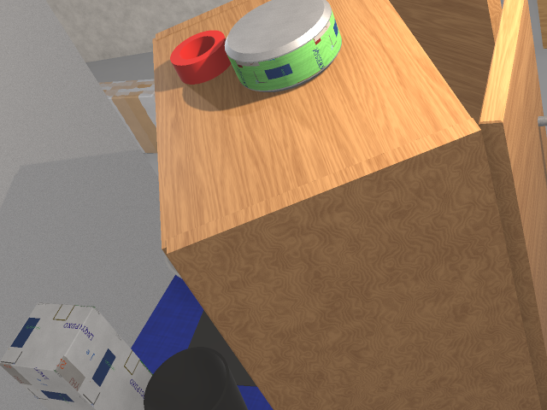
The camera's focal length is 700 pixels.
For this photo, is the spot at (141, 379) or the can located at (283, 43) closer to the camera? The can located at (283, 43).
Measure the spot at (472, 8) to the can located at (283, 43), straight line. 17.8 cm.
Which lies at the greater depth: the spot at (132, 364) or the spot at (49, 273)? The spot at (49, 273).
